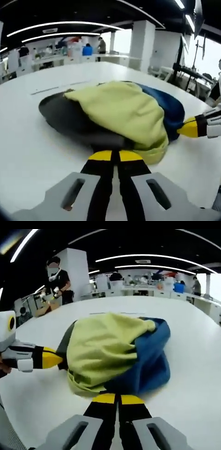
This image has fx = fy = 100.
Input: Depth estimate for the garment at x=101, y=346, please.
Output: 15cm
Input: Please tell me whether the person at x=58, y=277 or the spot at pixel x=47, y=367 is farther from the camera.
Output: The person at x=58, y=277
Input: Estimate the camera's range to the spot at pixel x=193, y=366.
Output: 14cm
Input: What's the depth of the spot at pixel x=57, y=293 in this frame?
Output: 117cm
